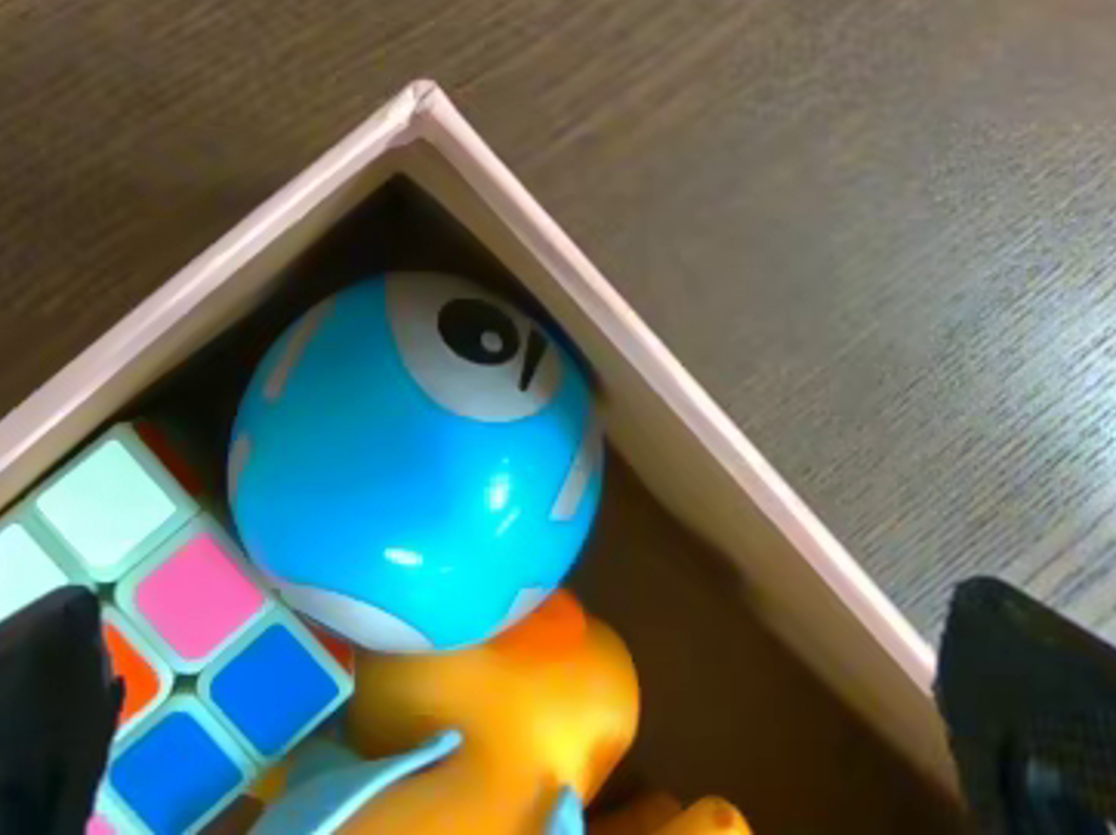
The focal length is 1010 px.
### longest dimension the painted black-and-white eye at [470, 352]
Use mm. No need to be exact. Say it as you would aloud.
twenty-seven millimetres

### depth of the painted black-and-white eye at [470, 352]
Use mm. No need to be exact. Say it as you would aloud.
one hundred forty-five millimetres

